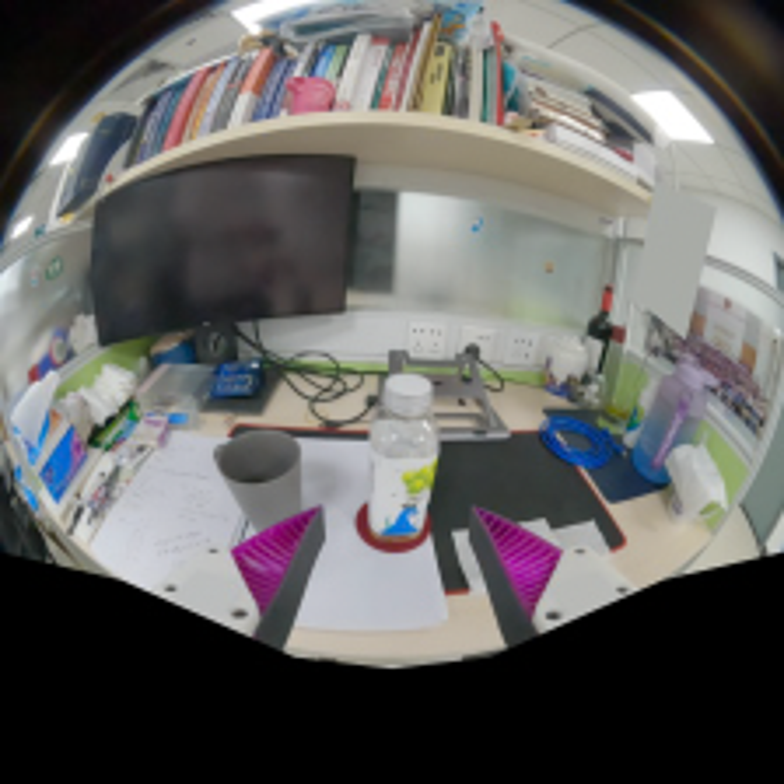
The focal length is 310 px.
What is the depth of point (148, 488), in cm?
30.8
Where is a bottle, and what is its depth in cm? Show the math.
Position in the image: (404, 435)
Endpoints: (371, 457), (434, 459)
Size in pixels = sqrt((434 - 371)^2 + (459 - 457)^2) = 63 px
True size: about 5.3 cm
Depth = focal length * true size / size in pixels = 310 * 5.3 / 63 = 26.1 cm
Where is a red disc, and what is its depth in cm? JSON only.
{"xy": [362, 519], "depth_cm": 33.0}
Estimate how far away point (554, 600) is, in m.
0.061
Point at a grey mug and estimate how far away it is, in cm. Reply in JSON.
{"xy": [264, 470], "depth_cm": 32.0}
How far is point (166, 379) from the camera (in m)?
0.468
